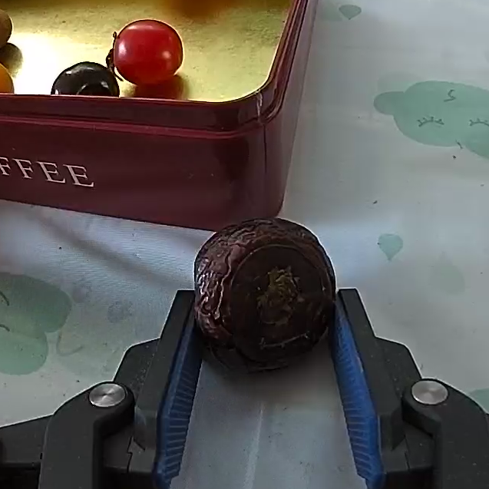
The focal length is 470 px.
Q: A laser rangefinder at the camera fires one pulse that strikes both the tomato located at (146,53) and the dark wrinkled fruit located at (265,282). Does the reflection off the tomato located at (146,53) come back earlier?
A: No.
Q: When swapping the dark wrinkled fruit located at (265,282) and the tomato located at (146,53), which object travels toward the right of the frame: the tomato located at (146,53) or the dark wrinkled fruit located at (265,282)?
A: The tomato.
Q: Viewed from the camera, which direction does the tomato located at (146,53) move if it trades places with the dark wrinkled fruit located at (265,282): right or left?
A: Right.
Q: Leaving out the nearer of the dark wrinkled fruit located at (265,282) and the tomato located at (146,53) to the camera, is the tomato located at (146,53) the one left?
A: Yes.
